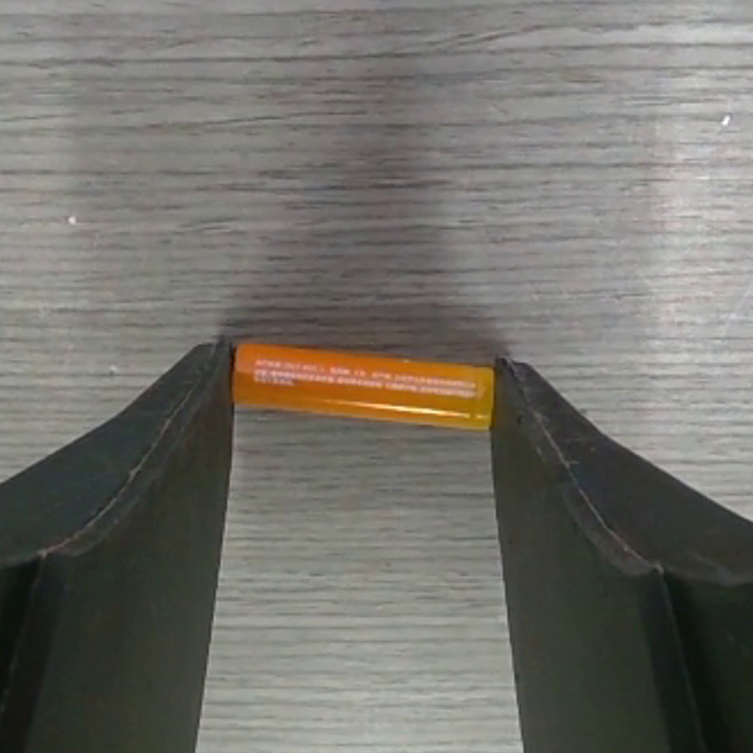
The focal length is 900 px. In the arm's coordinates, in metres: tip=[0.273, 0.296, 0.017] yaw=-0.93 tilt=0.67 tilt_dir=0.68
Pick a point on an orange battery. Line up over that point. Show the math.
Orange battery: pixel (297, 379)
Going straight down, the gripper lands at: (363, 378)
Gap right in the image ≈ -0.010 m
Gap up in the image ≈ 0.002 m
Image right, in the arm's axes = (cos(yaw), sin(yaw)) = (cos(-0.93), sin(-0.93)) = (0.598, -0.802)
Image up, in the arm's axes = (-sin(yaw), cos(yaw)) = (0.802, 0.598)
Move = gap right · image right + gap up · image up = -0.010 · (0.598, -0.802) + 0.002 · (0.802, 0.598) = (-0.004, 0.009) m
Goal = tip + move = (0.273, 0.296) + (-0.004, 0.009) = (0.269, 0.305) m
Length of the move = √((-0.004)² + 0.009²) = 0.010 m
Lined up already (within 0.02 m)? 0.010 < 0.02, so yes
